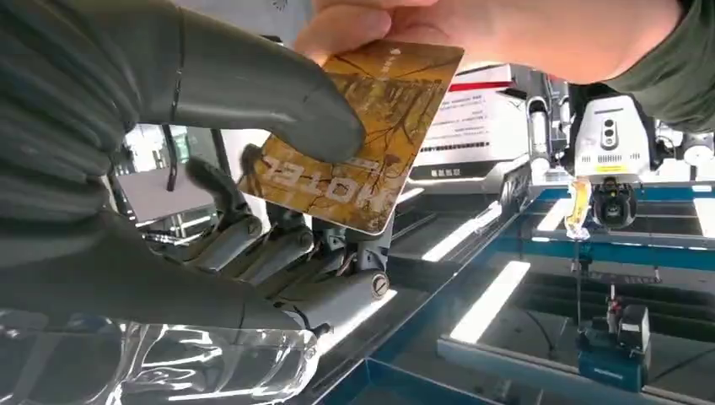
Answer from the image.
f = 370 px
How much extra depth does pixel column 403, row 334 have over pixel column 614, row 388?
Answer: around 0.82 meters
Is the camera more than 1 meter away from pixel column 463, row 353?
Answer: yes
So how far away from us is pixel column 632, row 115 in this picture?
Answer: around 1.49 meters
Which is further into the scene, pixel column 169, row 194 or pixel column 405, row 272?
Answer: pixel column 405, row 272
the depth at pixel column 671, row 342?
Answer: around 2.56 meters
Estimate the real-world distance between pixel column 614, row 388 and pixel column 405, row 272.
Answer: around 2.34 meters
